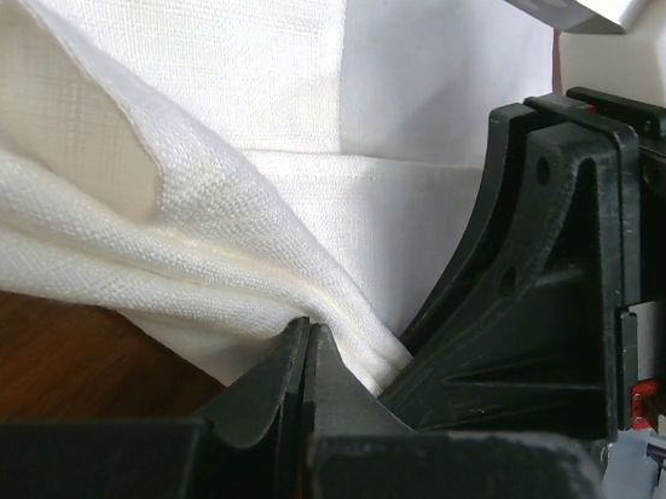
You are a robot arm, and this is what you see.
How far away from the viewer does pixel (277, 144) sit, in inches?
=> 5.5in
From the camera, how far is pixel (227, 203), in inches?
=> 4.3in
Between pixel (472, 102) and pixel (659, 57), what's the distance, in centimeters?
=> 9.7cm
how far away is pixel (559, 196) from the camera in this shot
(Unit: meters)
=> 0.117m
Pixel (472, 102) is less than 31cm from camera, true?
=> Yep
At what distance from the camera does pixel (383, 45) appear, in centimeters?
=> 16.6cm
